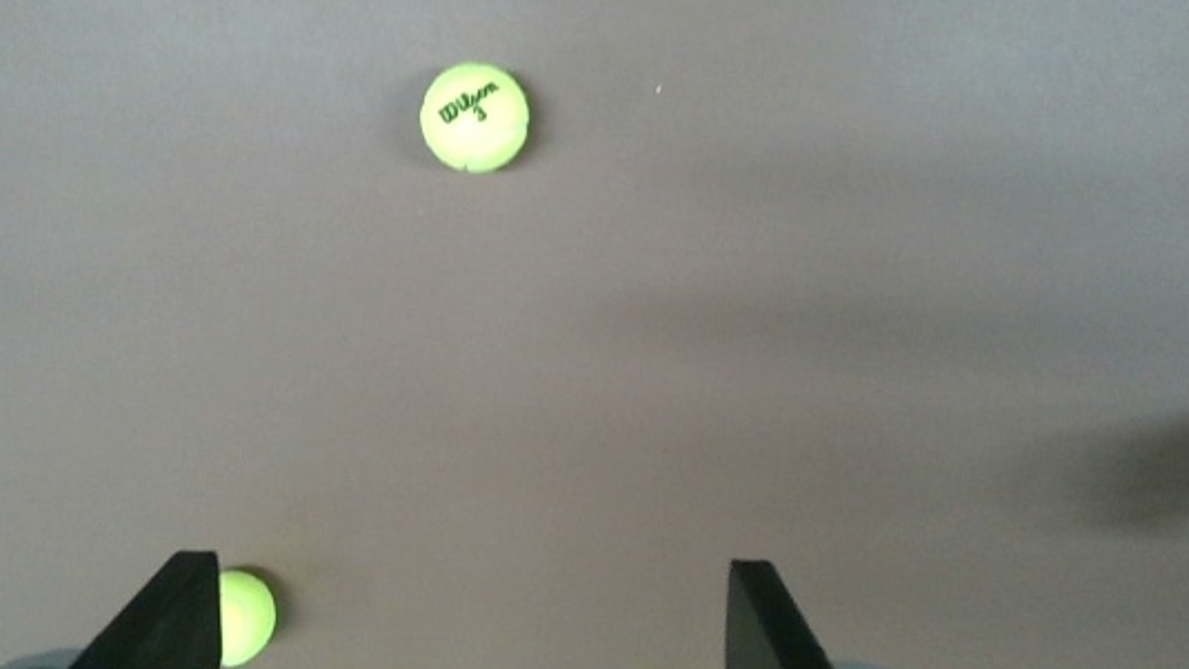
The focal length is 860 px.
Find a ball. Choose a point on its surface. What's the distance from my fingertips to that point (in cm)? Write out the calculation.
Where the fingertips would meet: pixel (475, 608), depth: about 16.4 cm
Ball: pixel (474, 105), depth: about 53.3 cm
Forward = object depth - fingertip depth = 53.3 - 16.4 = 36.9 cm
Right of the fingertips: about -2.3 cm
Down from the fingertips: about -17.2 cm
Total distance = sqrt(forward^2 + right^2 + down^2) = sqrt(36.9^2 + (-2.3)^2 + (-17.2)^2) = 40.8 cm
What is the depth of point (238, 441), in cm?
65.1
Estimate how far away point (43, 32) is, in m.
0.589
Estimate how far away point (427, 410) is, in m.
0.639
